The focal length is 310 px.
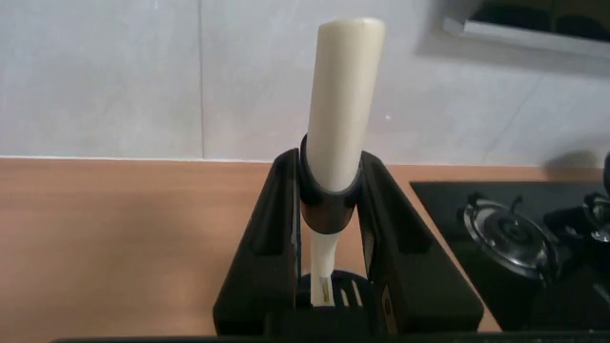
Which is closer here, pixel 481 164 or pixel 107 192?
pixel 107 192

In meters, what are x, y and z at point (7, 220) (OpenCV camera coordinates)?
(-0.479, 0.075, 0.490)

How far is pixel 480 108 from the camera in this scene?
720 millimetres

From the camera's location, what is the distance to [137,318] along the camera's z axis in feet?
1.424

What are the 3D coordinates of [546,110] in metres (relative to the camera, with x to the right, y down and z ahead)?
(0.600, -0.157, 0.762)

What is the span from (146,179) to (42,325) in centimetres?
29.6

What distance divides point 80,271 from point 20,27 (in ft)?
1.342

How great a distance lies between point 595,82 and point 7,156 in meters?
1.301

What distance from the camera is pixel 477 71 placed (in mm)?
657

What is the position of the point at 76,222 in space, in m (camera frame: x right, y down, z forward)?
(-0.388, 0.082, 0.518)

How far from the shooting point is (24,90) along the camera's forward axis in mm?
568

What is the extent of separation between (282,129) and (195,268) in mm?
374

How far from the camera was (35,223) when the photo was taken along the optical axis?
49.8cm

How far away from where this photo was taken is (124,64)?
0.574m

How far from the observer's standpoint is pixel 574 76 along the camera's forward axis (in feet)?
2.360

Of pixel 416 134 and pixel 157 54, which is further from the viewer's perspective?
pixel 416 134

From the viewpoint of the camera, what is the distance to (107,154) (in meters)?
0.688

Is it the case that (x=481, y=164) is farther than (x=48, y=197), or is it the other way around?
(x=481, y=164)

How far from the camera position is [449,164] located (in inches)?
32.66

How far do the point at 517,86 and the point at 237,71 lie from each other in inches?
24.44

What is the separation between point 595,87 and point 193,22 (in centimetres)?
93.0
